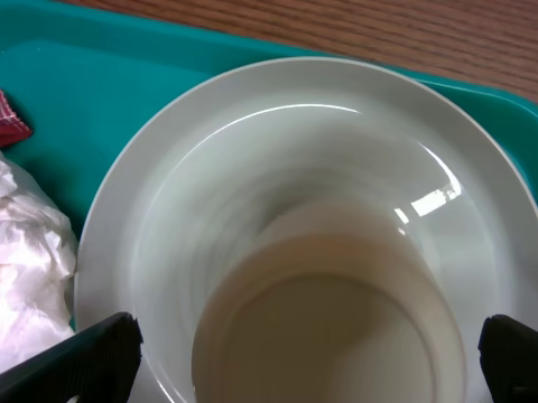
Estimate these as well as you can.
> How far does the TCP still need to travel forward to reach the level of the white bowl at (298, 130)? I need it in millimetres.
roughly 82 mm
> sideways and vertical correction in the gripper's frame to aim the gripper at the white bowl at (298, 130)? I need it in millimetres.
5 mm left; 34 mm up
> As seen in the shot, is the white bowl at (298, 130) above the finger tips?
yep
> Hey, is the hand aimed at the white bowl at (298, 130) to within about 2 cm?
nope
